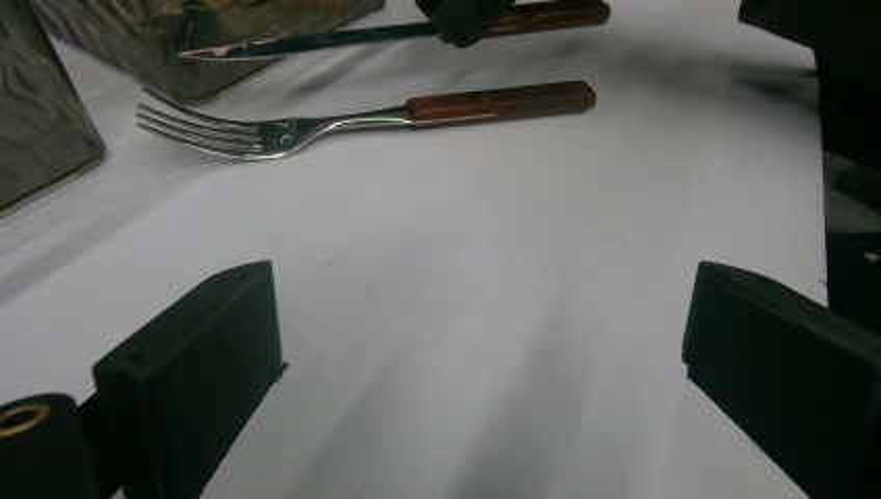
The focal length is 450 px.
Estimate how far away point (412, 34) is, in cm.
19.7
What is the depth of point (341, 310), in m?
0.14
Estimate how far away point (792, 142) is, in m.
0.24
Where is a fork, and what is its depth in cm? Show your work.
Pixel: (246, 140)
Endpoints: (138, 124), (512, 119)
Span in pixels = √((512 - 138)² + (124 - 119)²) = 374 px
Actual span ≈ 16.1 cm
Depth = focal length × actual span / span in pixels = 450 × 16.1 / 374 = 19.4 cm
